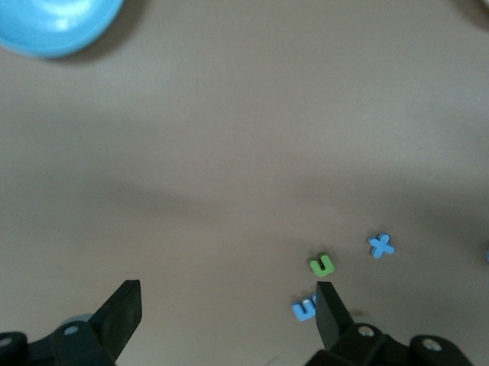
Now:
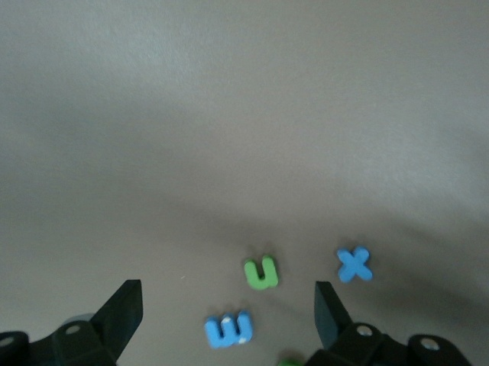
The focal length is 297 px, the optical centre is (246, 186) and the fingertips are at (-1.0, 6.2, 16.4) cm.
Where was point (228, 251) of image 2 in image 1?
[296, 256]
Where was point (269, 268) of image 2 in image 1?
[326, 261]
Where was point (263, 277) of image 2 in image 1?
[324, 268]
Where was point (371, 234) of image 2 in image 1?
[388, 222]
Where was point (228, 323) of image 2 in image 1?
[307, 303]
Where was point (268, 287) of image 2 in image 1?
[329, 273]
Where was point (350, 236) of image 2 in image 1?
[374, 228]
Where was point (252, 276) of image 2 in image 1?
[317, 269]
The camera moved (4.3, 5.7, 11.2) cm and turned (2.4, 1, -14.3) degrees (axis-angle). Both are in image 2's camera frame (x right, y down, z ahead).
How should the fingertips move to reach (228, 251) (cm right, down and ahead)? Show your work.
In image 1: (296, 256)
Lens distortion: small
With the camera's turn undone = (296, 256) rotated by (-2.4, -1, 14.3) degrees = (271, 279)
Disparity in x = 271 - 228 = 43 px
Pixels from centre = 271 - 246 = 25 px
Depth = (focal length × move right - pixels from centre × move ahead) / disparity = (297 × 4.3 - 25 × 11.2) / 43 = (1277.1 - 280) / 43 = 997.1 / 43 = 23.2 cm
Right of the camera = (x - centre x) × depth / focal length = (228 - 246) × 23.2 / 297 = -1.4 cm
Down from the camera = (y - centre y) × depth / focal length = (251 - 186) × 23.2 / 297 = 5.1 cm
From the fingertips = (right, down, depth) - fingertips = (-1.4, 5.1, 23.2) - (-1.0, 6.2, 16.4) = (-0.4, -1.1, 6.8) cm
Is that point where the fingertips would close? no
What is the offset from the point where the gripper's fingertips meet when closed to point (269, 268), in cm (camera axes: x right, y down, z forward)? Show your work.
In image 1: (326, 261)
Lens distortion: small
With the camera's turn undone = (326, 261) rotated by (-2.4, -1, 14.3) degrees = (299, 291)
Disparity in x = 299 - 269 = 30 px
Pixels from centre = 299 - 246 = 53 px
Depth = (focal length × move right - pixels from centre × move ahead) / disparity = (297 × 4.3 - 53 × 11.2) / 30 = (1277.1 - 593.6) / 30 = 683.5 / 30 = 22.8 cm
Right of the camera = (x - centre x) × depth / focal length = (269 - 246) × 22.8 / 297 = 1.8 cm
Down from the camera = (y - centre y) × depth / focal length = (268 - 186) × 22.8 / 297 = 6.3 cm
From the fingertips = (right, down, depth) - fingertips = (1.8, 6.3, 22.8) - (-1.0, 6.2, 16.4) = (2.8, 0.1, 6.4) cm
Is that point where the fingertips would close? no
